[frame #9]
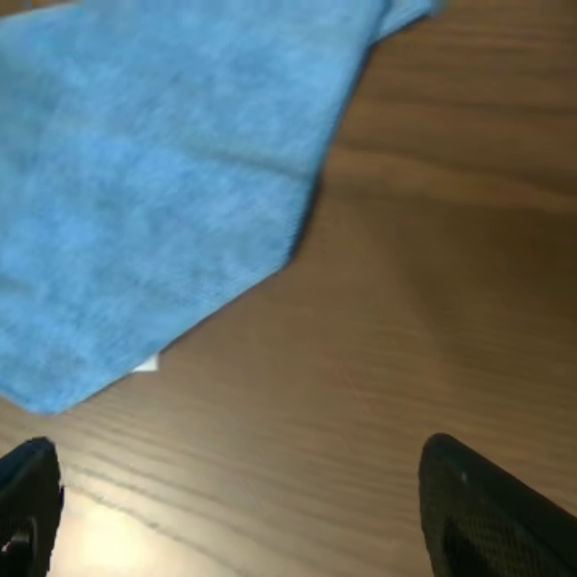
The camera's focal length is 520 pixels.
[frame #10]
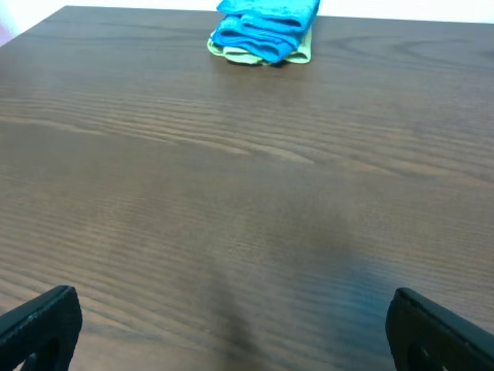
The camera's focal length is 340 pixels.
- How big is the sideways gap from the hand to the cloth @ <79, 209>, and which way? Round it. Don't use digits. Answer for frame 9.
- Eight centimetres to the left.
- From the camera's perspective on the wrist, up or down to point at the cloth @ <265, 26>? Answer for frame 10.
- Up.
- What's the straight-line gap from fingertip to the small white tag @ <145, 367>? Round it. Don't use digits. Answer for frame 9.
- Sixteen centimetres.
